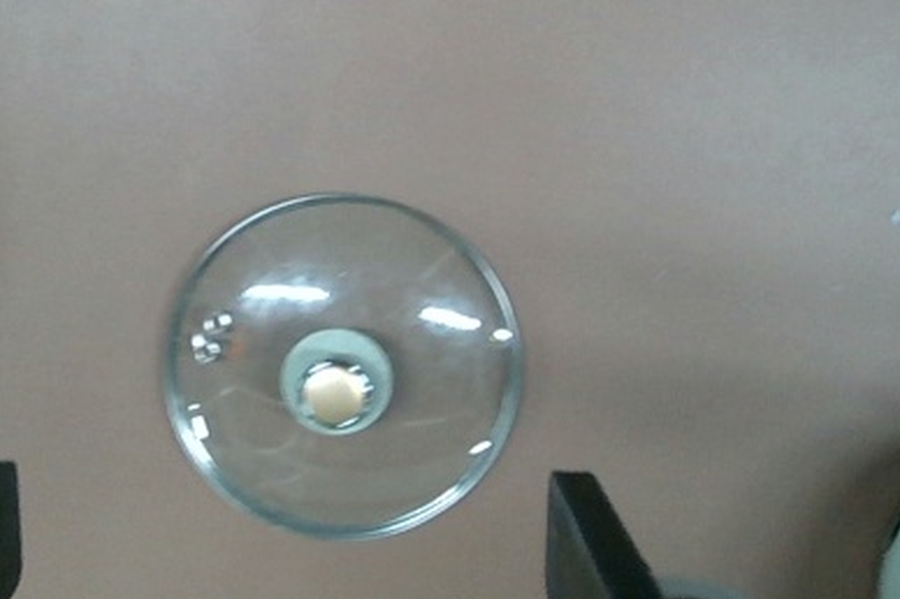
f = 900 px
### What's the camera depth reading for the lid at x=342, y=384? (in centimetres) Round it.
about 56 centimeters

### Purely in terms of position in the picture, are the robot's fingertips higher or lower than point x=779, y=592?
higher

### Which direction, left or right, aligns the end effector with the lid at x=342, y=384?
right

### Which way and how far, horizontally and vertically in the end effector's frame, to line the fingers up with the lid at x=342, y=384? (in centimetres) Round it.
1 centimeter right; 10 centimeters down

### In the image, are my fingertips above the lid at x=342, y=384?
no

